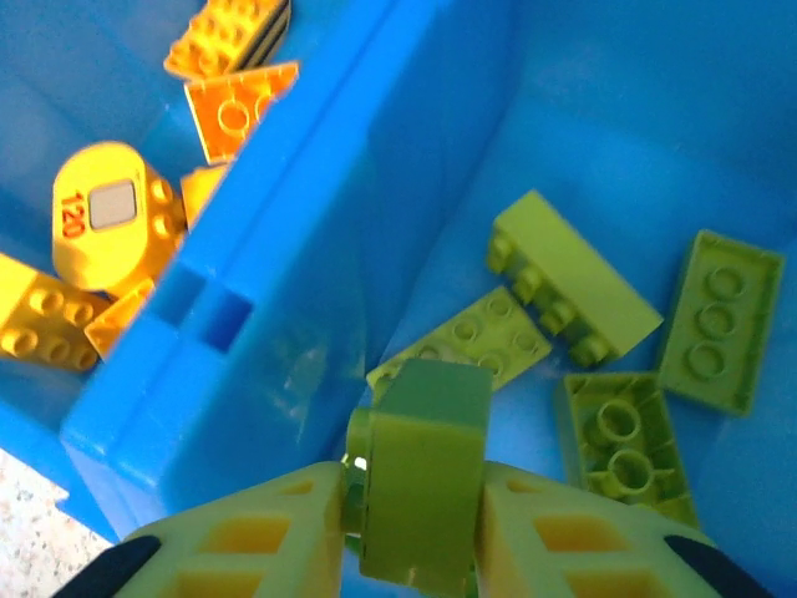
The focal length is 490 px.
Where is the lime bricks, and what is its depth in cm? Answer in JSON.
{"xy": [573, 294], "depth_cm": 16.6}
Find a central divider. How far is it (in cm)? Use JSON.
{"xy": [310, 251], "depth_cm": 9.8}
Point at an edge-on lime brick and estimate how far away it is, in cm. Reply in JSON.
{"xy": [422, 461], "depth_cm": 8.1}
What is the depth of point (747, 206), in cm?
19.8
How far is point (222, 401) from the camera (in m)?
0.09
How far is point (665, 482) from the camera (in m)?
0.15
